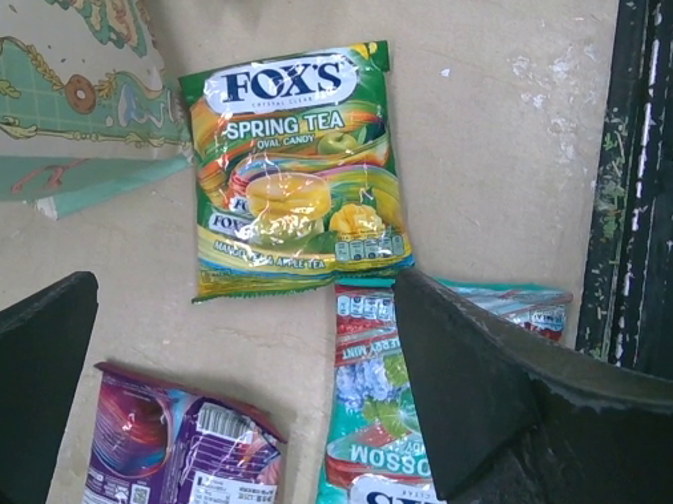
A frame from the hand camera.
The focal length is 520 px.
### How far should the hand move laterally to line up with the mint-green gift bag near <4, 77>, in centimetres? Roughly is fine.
Roughly 10 cm left for the mint-green gift bag near <4, 77>.

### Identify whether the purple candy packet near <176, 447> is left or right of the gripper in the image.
Left for the purple candy packet near <176, 447>.

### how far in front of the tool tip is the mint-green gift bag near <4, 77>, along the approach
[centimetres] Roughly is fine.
That'd be 10 cm.

